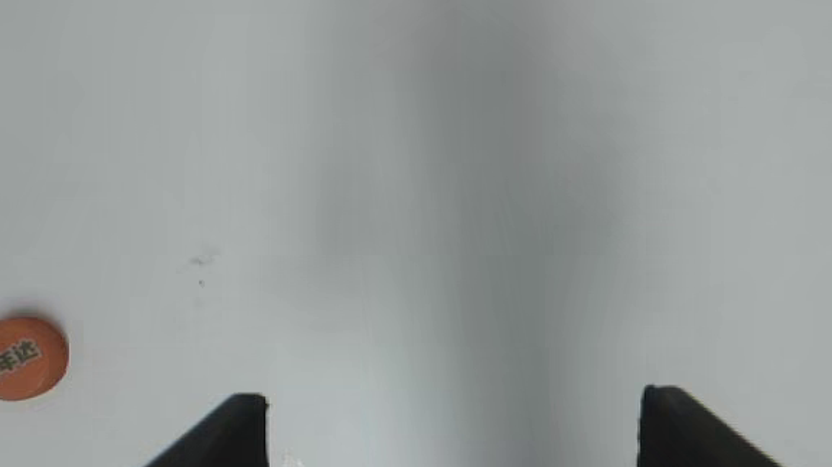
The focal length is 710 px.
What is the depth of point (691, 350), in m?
0.275
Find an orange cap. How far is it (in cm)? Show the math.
Location: (33, 346)
Edge pixels: (34, 319), (34, 395)
Size in the image = 395 − 319 = 76 px
True size ≈ 2.7 cm
Depth = focal length × true size ÷ size in the image = 710 × 2.7 ÷ 76 = 25.2 cm
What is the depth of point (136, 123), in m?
0.255
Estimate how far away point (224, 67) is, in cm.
25.5
